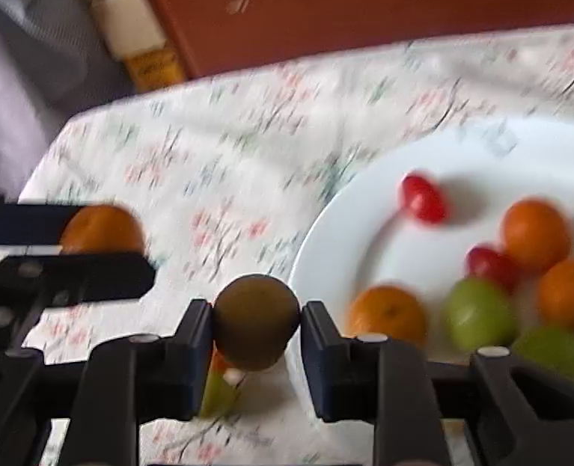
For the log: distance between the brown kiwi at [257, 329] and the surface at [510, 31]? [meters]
0.299 m

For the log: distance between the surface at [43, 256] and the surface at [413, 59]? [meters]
0.281 m

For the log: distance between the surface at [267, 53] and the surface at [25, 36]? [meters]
0.293 m

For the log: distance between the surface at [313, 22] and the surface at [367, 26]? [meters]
0.037 m

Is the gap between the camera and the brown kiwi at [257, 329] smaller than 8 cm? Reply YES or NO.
NO

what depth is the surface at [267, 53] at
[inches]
15.4 in

